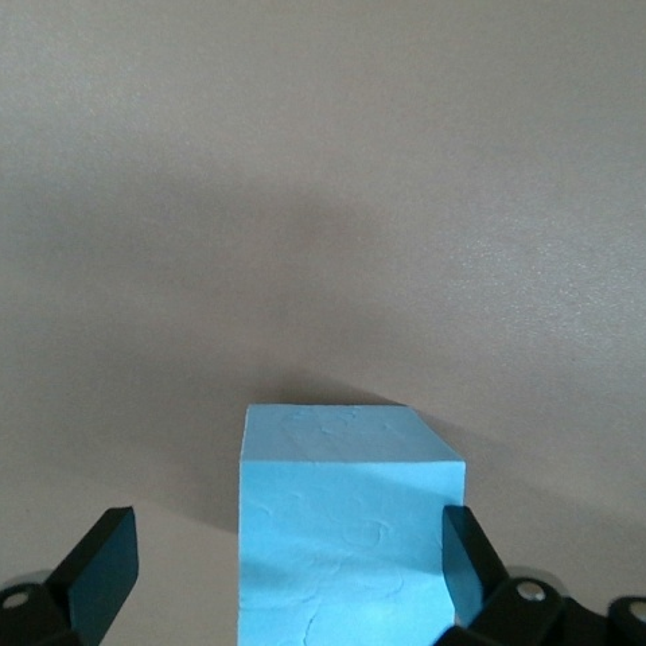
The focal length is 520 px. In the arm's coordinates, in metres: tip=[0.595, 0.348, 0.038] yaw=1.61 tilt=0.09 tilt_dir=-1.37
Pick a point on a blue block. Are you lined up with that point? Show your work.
Blue block: pixel (349, 485)
Where the gripper would land: (289, 514)
Offset right in the picture ≈ 0.020 m
Offset up in the picture ≈ 0.019 m
Picture right, in the arm's axes = (cos(yaw), sin(yaw)) = (cos(1.61), sin(1.61)) = (-0.039, 0.999)
Picture up, in the arm's axes = (-sin(yaw), cos(yaw)) = (-0.999, -0.039)
Move = offset right × picture right + offset up × picture up = 0.020 × (-0.039, 0.999) + 0.019 × (-0.999, -0.039) = (-0.020, 0.019) m
Target = tip + move = (0.595, 0.348) + (-0.020, 0.019) = (0.575, 0.367) m
Distance to move = √((-0.020)² + 0.019²) = 0.028 m
Lined up (within 0.02 m)? 0.028 ≥ 0.02, so no
